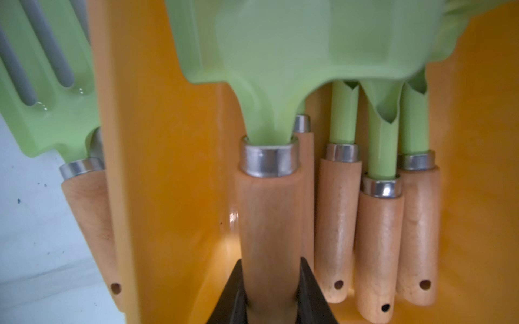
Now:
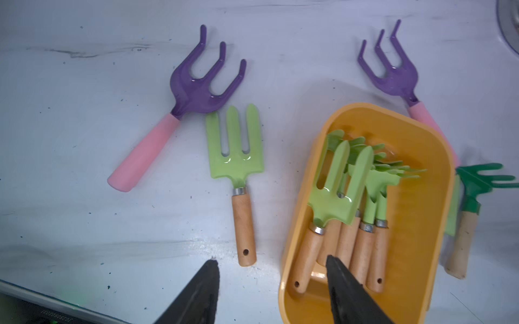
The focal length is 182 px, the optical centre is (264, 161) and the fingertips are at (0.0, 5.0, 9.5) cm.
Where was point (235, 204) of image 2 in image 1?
[69, 201]
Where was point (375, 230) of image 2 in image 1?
[403, 185]
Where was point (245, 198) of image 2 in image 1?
[83, 183]
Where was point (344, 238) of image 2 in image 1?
[332, 217]
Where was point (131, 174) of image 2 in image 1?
out of view
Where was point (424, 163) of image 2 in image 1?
out of view
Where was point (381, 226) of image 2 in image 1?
[419, 168]
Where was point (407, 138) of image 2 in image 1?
out of view
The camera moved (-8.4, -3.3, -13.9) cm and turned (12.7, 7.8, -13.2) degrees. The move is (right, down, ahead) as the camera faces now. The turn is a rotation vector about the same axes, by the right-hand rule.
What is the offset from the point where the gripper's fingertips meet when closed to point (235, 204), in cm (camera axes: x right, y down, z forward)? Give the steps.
In image 1: (69, 201)
Lens distortion: small
With the camera's turn undone = (69, 201) rotated by (-12.7, -7.8, 13.2) degrees = (-18, 196)
Parallax in x = -18 − 235 = -253 px
Pixels from centre = -18 − 264 = -282 px
Depth = (focal length × move right − pixels from centre × move ahead) ÷ parallax = (182 × (-8.4) − (-282) × (-13.9)) ÷ (-253) = (-1528.8 − 3919.8) ÷ (-253) = -5448.6 ÷ (-253) = 21.5 cm
Right of the camera ≈ -3.4 cm
Down from the camera ≈ 4.8 cm
Offset = (right, down, depth) − fingertips = (-3.4, 4.8, 21.5) − (0.0, 5.0, 9.5) = (-3.4, -0.2, 12.0) cm
Between the fingers? no
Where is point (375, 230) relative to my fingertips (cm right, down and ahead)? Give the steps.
In image 1: (403, 185)
Lens distortion: small, but non-square pixels can throw off triangulation
Depth by eye ≈ 23.1 cm
Right of the camera ≈ 14.0 cm
Down from the camera ≈ 8.2 cm
Offset = (right, down, depth) − fingertips = (14.0, 8.2, 23.1) − (0.0, 5.0, 9.5) = (14.0, 3.2, 13.6) cm
Between the fingers? no
